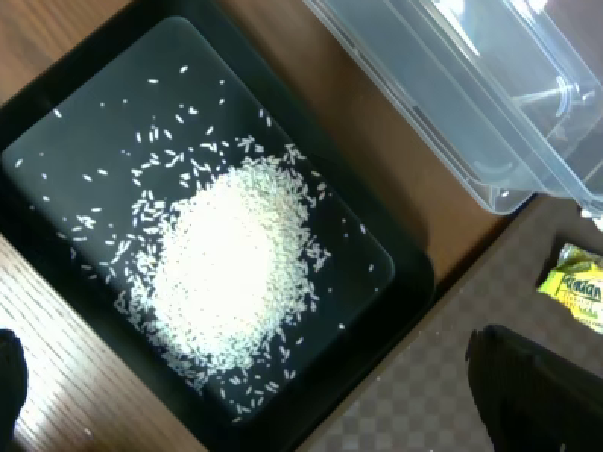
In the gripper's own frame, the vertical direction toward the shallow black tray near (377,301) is down.
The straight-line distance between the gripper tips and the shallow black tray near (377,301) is 11.2 in.
